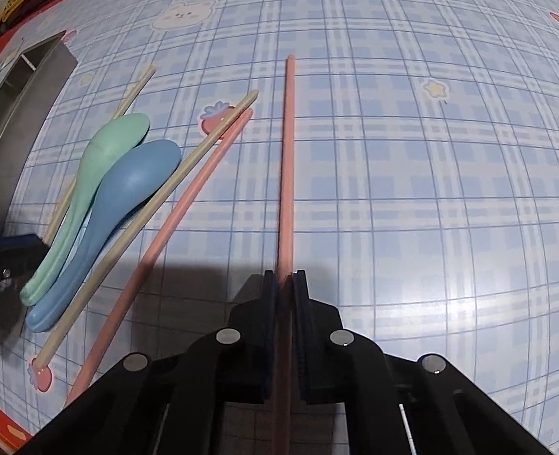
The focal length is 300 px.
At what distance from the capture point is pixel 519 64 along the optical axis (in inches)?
6.03

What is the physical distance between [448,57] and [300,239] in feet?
0.544

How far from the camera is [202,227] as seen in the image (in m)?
0.149

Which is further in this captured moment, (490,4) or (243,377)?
(490,4)

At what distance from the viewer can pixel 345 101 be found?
6.31 inches

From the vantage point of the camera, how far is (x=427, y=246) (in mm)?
130

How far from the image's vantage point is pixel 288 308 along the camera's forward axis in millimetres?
124

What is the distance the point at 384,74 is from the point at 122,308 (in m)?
0.206

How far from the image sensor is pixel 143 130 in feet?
0.562

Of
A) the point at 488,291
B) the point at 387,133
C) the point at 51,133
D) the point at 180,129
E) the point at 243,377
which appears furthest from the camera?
the point at 51,133

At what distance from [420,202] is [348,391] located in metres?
0.104

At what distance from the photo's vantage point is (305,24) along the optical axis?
187 mm

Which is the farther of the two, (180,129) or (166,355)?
(180,129)

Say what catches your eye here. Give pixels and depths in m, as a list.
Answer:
- bench [455, 170]: 0.138 m
- pink chopstick [285, 170]: 0.151 m

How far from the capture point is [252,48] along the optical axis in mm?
185

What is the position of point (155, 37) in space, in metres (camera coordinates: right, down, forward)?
(-0.111, -0.165, 0.210)

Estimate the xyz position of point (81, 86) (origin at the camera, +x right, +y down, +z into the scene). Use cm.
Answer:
(-18.3, -12.4, 20.8)

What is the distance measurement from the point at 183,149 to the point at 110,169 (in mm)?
45
